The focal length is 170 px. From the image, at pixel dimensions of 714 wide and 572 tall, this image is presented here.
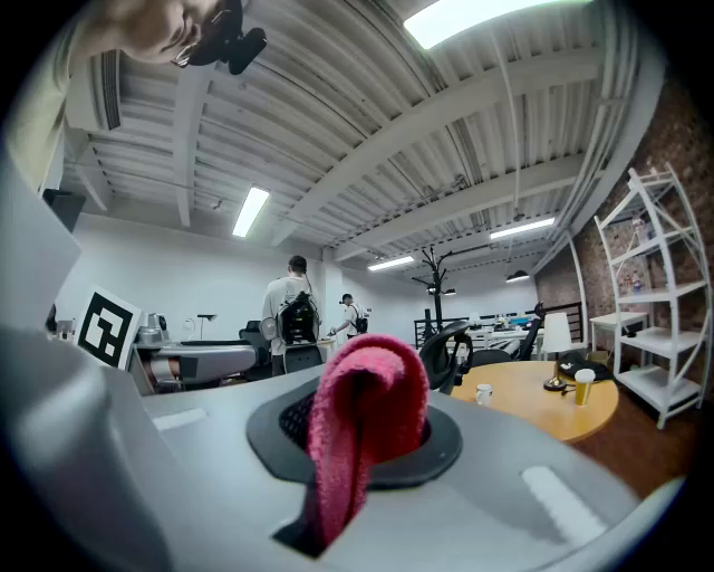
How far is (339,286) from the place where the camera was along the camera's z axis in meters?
3.782

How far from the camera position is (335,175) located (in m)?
1.726

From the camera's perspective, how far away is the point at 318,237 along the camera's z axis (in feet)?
11.375

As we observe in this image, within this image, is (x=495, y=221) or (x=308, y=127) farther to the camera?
(x=495, y=221)

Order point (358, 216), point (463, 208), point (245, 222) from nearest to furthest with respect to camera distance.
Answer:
1. point (245, 222)
2. point (463, 208)
3. point (358, 216)

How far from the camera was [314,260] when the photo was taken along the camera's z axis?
145.25 inches

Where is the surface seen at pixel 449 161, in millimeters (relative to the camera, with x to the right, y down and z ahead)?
(1120, -1497, 1727)

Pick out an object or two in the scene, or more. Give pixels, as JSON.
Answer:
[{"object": "red cloth", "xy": [368, 415]}]

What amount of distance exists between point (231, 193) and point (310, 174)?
1.266 meters

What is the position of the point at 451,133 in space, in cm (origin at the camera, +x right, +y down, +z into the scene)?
(97.4, -156.9, 133.4)

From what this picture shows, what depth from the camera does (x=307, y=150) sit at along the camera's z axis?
59.25 inches

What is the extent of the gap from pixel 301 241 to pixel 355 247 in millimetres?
1191

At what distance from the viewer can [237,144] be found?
4.077 ft

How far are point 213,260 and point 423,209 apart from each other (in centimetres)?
368.2

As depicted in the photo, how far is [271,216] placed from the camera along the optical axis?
2679mm

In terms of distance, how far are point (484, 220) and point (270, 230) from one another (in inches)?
176.29

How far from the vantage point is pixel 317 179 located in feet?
6.419

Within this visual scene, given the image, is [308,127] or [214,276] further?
[214,276]
